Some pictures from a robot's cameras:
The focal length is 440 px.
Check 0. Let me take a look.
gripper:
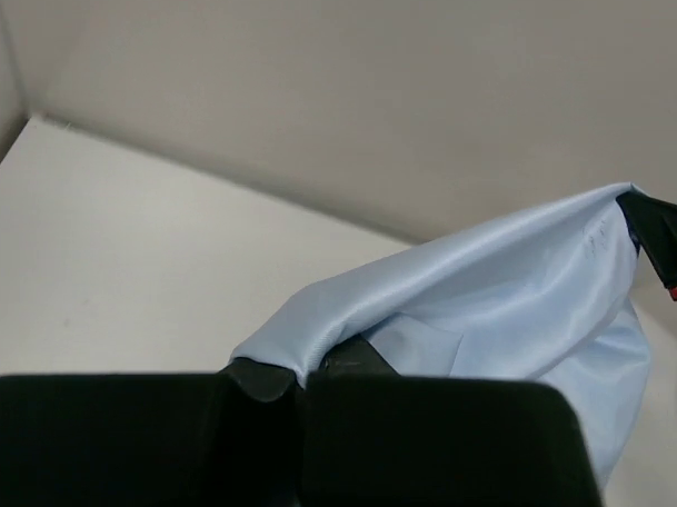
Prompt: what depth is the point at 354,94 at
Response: approx. 567 millimetres

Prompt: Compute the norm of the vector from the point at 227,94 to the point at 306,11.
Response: approx. 168 millimetres

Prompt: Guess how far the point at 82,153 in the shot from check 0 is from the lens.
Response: approx. 637 millimetres

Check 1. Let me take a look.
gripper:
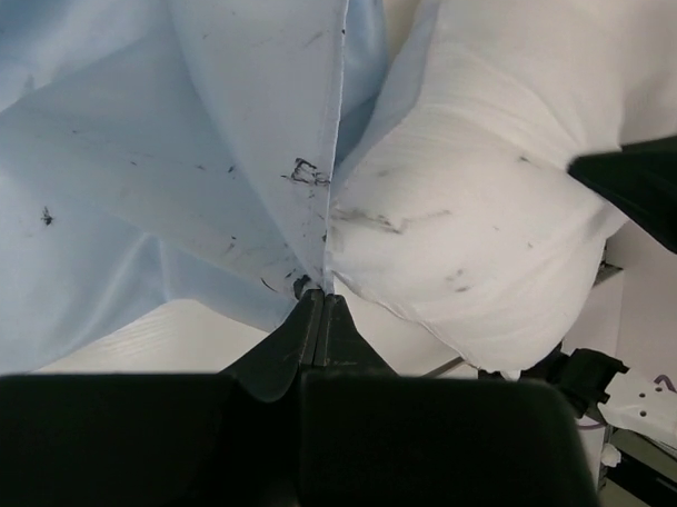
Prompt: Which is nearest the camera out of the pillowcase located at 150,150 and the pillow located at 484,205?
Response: the pillow

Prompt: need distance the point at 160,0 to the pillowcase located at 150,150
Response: approx. 99 millimetres

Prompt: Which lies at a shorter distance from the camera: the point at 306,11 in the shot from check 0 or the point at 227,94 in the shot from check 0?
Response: the point at 306,11 in the shot from check 0

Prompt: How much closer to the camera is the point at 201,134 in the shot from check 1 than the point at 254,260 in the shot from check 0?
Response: 368 millimetres

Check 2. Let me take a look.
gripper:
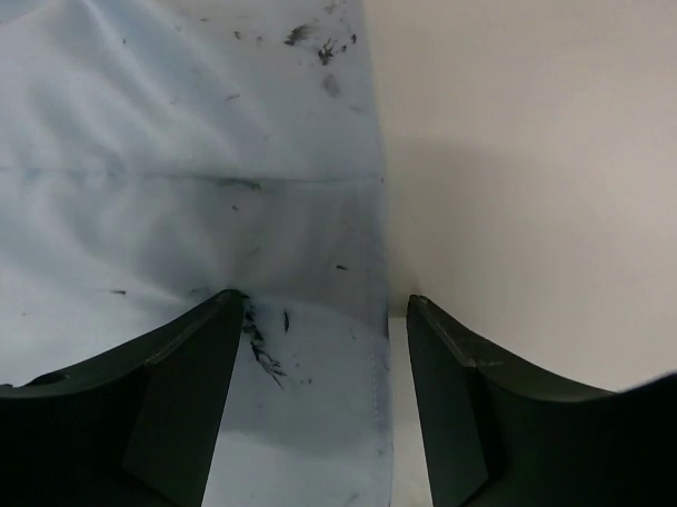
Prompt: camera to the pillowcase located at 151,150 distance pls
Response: approx. 142 millimetres

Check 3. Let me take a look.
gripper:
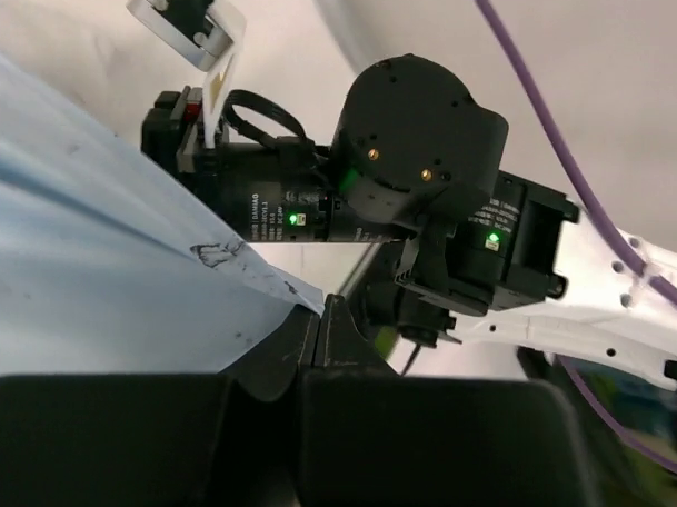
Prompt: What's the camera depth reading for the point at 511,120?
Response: approx. 599 millimetres

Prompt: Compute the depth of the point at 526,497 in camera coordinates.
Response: approx. 28 millimetres

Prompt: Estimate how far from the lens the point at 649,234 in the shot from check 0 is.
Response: approx. 360 millimetres

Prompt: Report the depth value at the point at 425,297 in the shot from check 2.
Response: approx. 141 millimetres

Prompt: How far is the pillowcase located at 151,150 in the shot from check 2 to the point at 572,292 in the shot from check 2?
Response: approx. 152 millimetres

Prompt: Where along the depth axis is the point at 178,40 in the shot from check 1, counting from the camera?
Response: approx. 293 millimetres

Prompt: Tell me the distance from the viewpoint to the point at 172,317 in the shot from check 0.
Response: approx. 588 millimetres

